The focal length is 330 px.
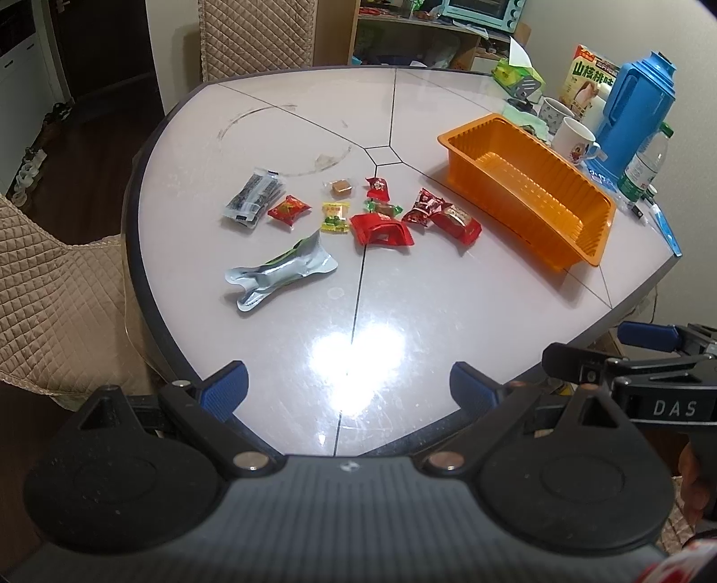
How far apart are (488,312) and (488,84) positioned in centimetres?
75.9

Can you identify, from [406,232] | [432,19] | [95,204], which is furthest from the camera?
[95,204]

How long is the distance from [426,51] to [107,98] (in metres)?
2.483

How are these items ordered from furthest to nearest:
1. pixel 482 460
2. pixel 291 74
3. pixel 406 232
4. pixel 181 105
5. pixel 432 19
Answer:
pixel 432 19 → pixel 291 74 → pixel 181 105 → pixel 406 232 → pixel 482 460

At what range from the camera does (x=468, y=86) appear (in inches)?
28.48

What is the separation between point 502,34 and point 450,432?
1.718 metres

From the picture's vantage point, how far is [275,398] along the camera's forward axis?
28.3 centimetres

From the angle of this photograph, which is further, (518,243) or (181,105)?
(181,105)

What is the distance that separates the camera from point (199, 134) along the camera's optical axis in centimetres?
47.9

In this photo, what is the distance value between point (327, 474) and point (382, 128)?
56.9cm

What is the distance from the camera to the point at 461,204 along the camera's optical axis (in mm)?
448

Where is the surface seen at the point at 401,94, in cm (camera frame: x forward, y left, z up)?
(62.4, -10.9, 40.0)

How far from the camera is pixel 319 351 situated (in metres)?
0.312

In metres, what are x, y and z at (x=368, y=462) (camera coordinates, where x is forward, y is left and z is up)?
(0.060, -0.004, -0.036)

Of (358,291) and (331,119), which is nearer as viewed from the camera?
(358,291)

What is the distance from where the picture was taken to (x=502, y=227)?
1.431 ft

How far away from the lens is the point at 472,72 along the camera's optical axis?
0.803 meters

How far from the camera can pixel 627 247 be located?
474 mm

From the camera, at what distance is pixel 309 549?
3.8 cm

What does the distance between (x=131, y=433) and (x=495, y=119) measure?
2.057ft

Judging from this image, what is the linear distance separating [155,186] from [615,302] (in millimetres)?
707

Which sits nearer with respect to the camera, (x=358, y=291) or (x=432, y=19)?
(x=358, y=291)

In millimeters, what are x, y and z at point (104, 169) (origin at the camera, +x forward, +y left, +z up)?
(1452, 1402, 650)
